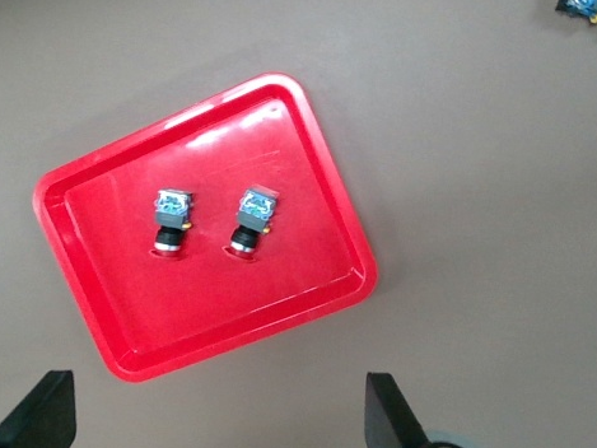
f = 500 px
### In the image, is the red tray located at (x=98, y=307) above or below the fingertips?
above

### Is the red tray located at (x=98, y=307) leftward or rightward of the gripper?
left

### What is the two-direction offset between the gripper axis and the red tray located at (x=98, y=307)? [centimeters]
left: 17.1, then down: 10.3

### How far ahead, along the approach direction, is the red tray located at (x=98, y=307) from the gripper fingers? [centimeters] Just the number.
40.3

